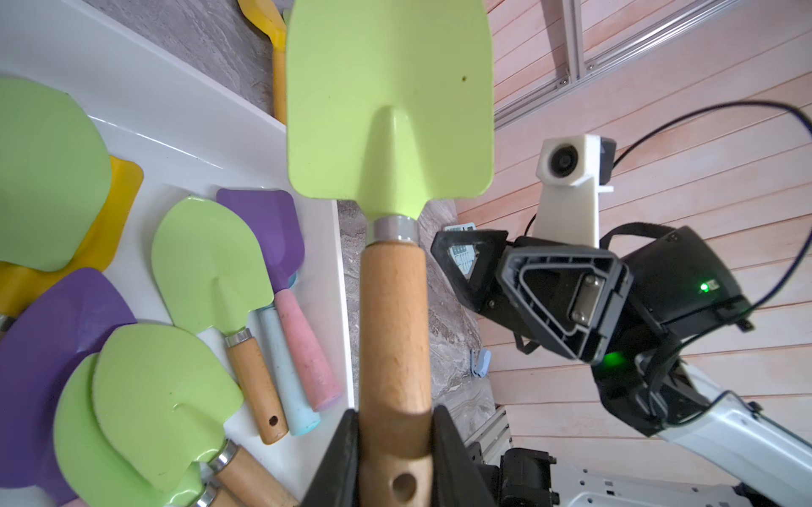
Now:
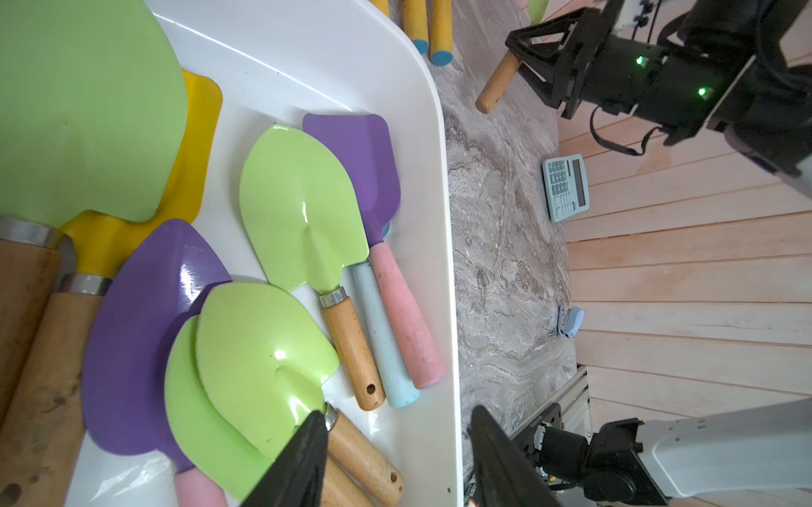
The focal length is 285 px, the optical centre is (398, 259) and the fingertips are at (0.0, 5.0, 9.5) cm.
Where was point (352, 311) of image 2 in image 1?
[256, 348]
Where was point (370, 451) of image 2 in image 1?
[270, 484]
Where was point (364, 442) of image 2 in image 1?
[265, 475]
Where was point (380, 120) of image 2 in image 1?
[287, 194]
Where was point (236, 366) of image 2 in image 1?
[133, 400]
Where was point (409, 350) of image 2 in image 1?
[307, 377]
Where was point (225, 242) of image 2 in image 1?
[134, 290]
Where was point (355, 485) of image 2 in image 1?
out of view
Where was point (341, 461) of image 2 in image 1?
[238, 495]
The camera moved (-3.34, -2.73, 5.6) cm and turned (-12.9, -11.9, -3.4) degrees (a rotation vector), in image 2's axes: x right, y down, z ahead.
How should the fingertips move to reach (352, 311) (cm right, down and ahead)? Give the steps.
Match in image 1: (256, 348)
Lens distortion: small
Without the rotation = (256, 348) rotated by (12.9, 11.9, 3.4) degrees = (325, 271)
Disparity in y = 271 − 311 = -40 px
Pixels from centre = 271 − 259 = 12 px
Depth = (focal length × move down − pixels from centre × move ahead) ÷ disparity = (285 × (-2.73) − 12 × 5.6) ÷ (-40) = (-778.05 − 67.2) ÷ (-40) = -845.25 ÷ (-40) = 21.1 cm
Right of the camera ≈ -3.4 cm
Down from the camera ≈ 3.6 cm
Offset = (right, down, depth) − fingertips = (-3.4, 3.6, 21.1) − (0.0, 5.0, 9.5) = (-3.4, -1.4, 11.6) cm
Between the fingers? no
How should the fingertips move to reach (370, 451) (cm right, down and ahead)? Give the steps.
Match in image 1: (270, 484)
Lens distortion: small
Without the rotation = (270, 484) rotated by (12.9, 11.9, 3.4) degrees = (338, 379)
Disparity in y = 379 − 451 = -72 px
Pixels from centre = 379 − 259 = 120 px
Depth = (focal length × move down − pixels from centre × move ahead) ÷ disparity = (285 × (-2.73) − 120 × 5.6) ÷ (-72) = (-778.05 − 672) ÷ (-72) = -1450.05 ÷ (-72) = 20.1 cm
Right of the camera ≈ -2.0 cm
Down from the camera ≈ 12.7 cm
Offset = (right, down, depth) − fingertips = (-2.0, 12.7, 20.1) − (0.0, 5.0, 9.5) = (-2.0, 7.7, 10.6) cm
Between the fingers? no
